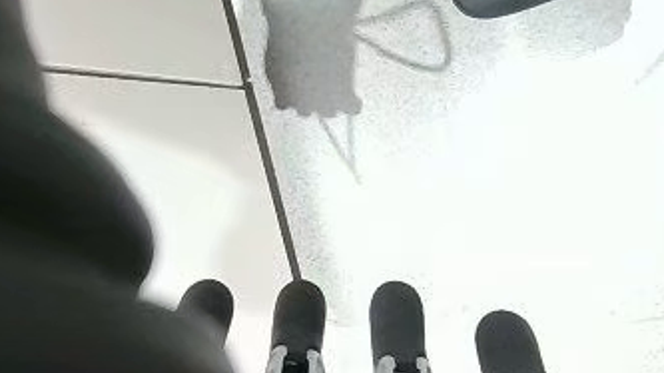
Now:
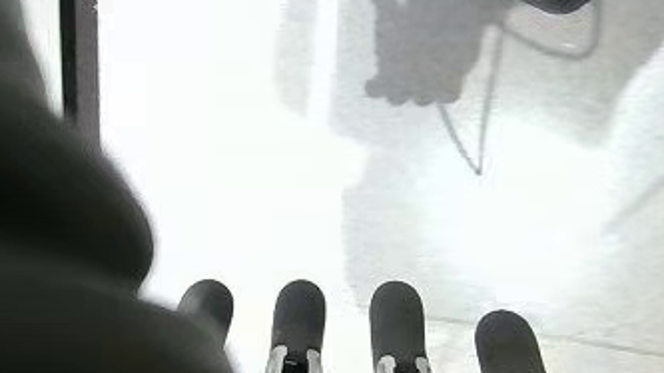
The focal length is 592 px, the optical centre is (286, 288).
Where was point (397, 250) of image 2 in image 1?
[650, 223]
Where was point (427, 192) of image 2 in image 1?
out of view
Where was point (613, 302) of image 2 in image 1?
out of view
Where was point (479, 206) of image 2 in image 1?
out of view
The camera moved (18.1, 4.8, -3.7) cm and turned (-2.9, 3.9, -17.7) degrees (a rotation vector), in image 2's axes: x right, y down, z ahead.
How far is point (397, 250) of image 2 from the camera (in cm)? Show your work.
Match in image 1: (650, 223)
Lens distortion: small
With the camera's turn undone = (650, 223) rotated by (2.9, -3.9, 17.7) degrees = (605, 300)
Shift in x = 605 - 397 = 208 px
Pixels from centre = 605 - 286 = 319 px
Depth = (focal length · move right - pixels from centre · move ahead) / shift = (592 · 18.1 - 319 · (-3.7)) / 208 = (10715.2 - (-1180.3)) / 208 = 11895.5 / 208 = 57.2 cm
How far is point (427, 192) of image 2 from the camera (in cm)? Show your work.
Match in image 1: out of view, so can't triangulate
Depth ≈ 55.9 cm
